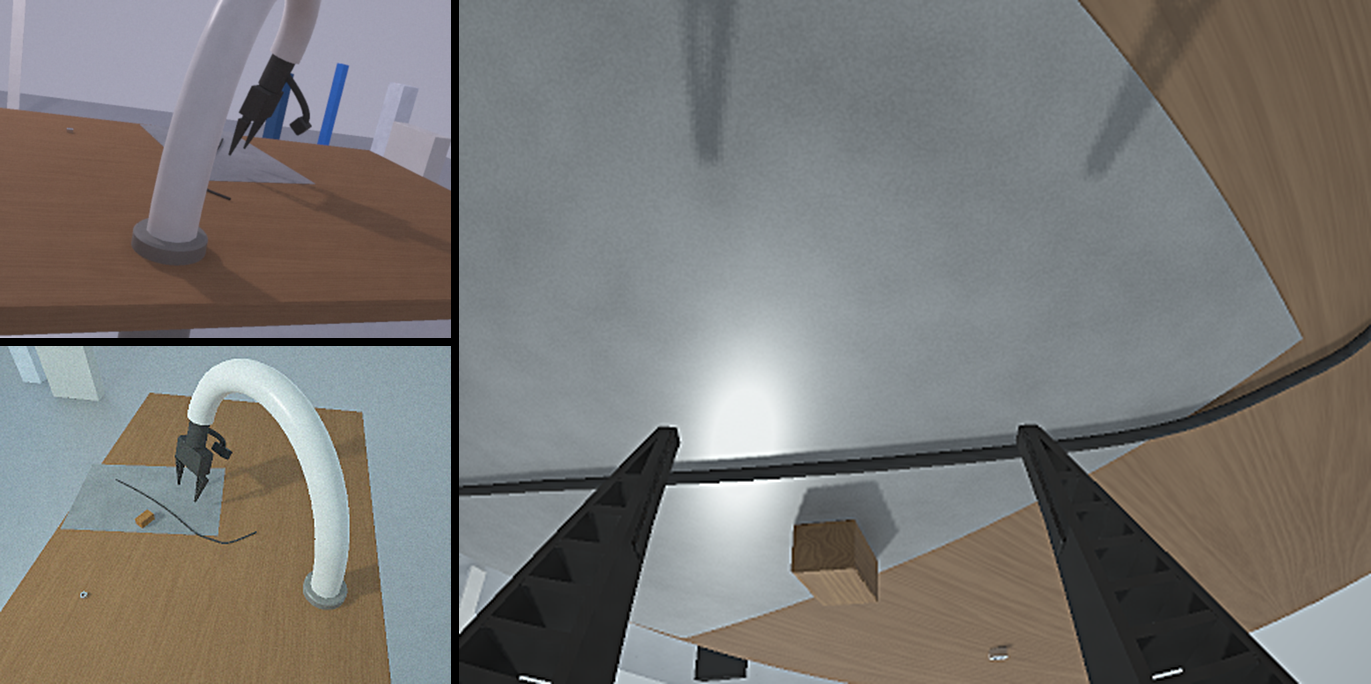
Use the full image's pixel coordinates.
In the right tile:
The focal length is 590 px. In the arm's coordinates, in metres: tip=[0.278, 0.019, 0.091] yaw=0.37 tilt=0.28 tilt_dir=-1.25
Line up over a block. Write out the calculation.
Block: pixel (835, 562)
Where the gripper would land: (849, 332)
Error right in the image: about -0.006 m
Error up in the image: about -0.103 m
Image right, in the arm's axes = (cos(yaw), sin(yaw)) = (cos(0.37), sin(0.37)) = (0.932, 0.362)
Image up, in the arm's axes = (-sin(yaw), cos(yaw)) = (-0.362, 0.932)
Move = error right * image right + error up * image up = -0.006 * (0.932, 0.362) + (-0.103) * (-0.362, 0.932) = (0.032, -0.098) m
Goal = tip + move = (0.278, 0.019) + (0.032, -0.098) = (0.310, -0.079) m
Length of the move = sqrt(0.032^2 + (-0.098)^2) = 0.103 m
Already lined up (within 0.02 m)? 0.103 >= 0.02, so no
